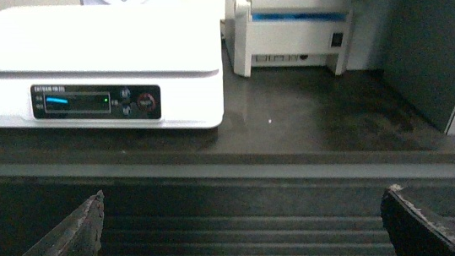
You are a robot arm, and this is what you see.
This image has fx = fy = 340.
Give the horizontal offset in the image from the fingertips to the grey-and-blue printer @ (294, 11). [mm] 105 mm right.
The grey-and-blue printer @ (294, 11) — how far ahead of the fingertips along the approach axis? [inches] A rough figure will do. 17 in.
